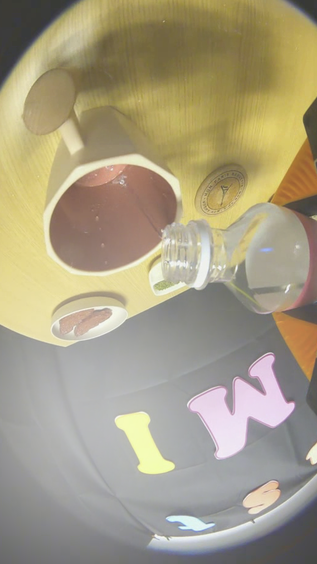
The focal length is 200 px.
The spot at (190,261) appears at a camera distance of 8.9 centimeters.
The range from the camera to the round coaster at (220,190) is 24.6 centimeters.
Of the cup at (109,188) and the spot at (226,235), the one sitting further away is the cup at (109,188).
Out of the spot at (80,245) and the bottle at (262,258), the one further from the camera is the spot at (80,245).
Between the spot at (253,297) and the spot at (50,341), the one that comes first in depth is the spot at (253,297).
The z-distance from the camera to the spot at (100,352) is 71.1 centimeters.
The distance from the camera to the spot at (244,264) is 8.7 centimeters.
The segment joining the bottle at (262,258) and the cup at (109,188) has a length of 14.8 centimeters.
